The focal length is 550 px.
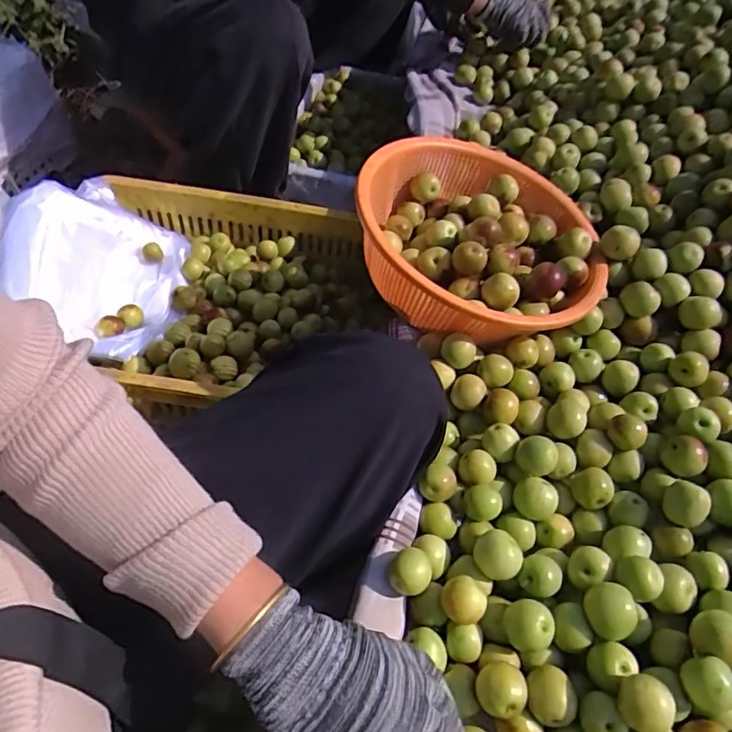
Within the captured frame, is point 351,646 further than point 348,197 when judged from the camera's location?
No

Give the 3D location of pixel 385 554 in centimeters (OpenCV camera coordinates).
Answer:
(1.5, 14.5, 42.8)

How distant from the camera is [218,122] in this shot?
935mm

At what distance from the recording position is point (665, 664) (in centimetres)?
38.5

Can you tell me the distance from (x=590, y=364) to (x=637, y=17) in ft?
2.274

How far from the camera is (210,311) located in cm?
79.0

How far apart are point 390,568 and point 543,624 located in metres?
0.112

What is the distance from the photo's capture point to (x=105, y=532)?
300mm

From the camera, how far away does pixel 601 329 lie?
564mm

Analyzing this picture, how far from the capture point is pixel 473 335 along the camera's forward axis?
0.527m

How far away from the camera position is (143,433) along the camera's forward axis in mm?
326

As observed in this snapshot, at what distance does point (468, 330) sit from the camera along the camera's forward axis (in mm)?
517

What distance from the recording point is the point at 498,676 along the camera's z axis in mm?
370

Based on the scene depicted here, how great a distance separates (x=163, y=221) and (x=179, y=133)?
0.242 meters

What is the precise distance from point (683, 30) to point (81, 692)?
1056 millimetres

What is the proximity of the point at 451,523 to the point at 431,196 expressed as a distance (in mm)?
375

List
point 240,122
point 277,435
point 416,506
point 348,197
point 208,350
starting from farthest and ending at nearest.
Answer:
point 348,197 → point 240,122 → point 208,350 → point 416,506 → point 277,435

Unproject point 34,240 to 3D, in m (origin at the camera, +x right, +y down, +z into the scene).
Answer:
(-0.469, -0.178, 0.785)

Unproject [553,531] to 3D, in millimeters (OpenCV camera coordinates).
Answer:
(155, 137, 458)

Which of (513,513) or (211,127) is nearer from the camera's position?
(513,513)

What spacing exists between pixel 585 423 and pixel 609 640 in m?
0.179

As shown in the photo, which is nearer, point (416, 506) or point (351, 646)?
point (351, 646)

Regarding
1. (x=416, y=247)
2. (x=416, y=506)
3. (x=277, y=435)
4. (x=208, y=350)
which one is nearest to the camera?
(x=277, y=435)
